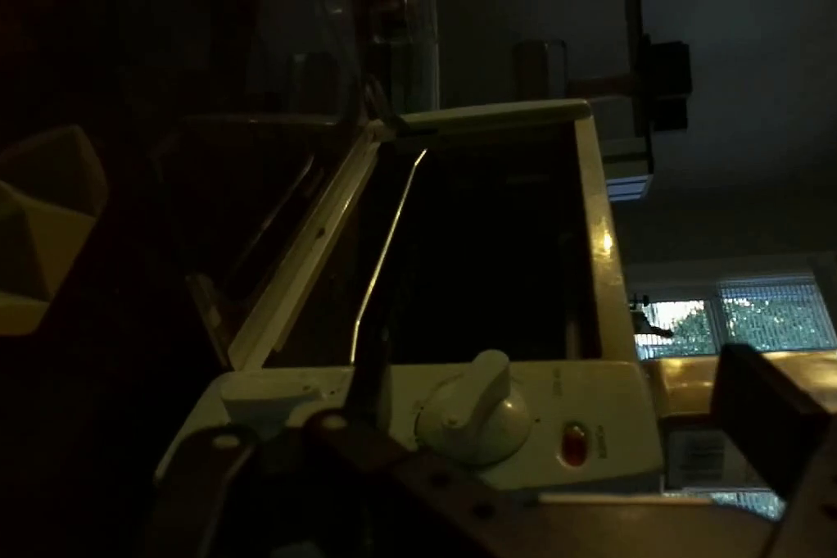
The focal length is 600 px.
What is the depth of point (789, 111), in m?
2.296
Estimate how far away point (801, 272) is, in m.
2.459
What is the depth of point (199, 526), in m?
0.087
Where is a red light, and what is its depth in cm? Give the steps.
Pixel: (573, 441)
Edge pixels: (574, 424), (574, 466)
Span in the image = 466 − 424 = 42 px
True span ≈ 1.5 cm
Distance from the camera = focal length × true span / span in the image = 600 × 1.5 / 42 = 21.4 cm
